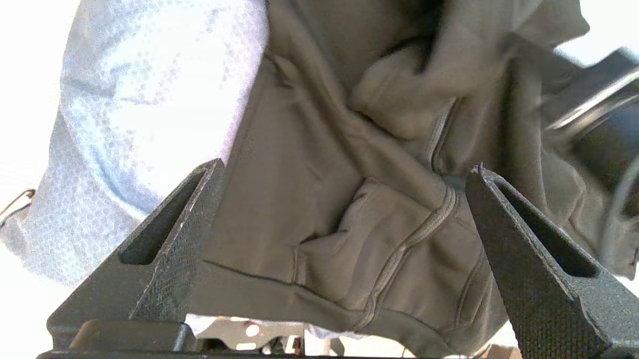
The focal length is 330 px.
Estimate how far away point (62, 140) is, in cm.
29.6
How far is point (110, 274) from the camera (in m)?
0.073
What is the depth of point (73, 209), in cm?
29.7
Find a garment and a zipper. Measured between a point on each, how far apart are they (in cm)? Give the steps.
Garment: at (345, 252), depth: about 35.0 cm
Zipper: at (442, 212), depth: about 37.5 cm
Difference in the image plane: about 12.2 cm
Depth difference = 37.5 - 35.0 = 2.5 cm
Straight-line distance = sqrt(difference in the image plane^2 + depth difference^2) = sqrt(12.2^2 + 2.5^2) = 12.5 cm
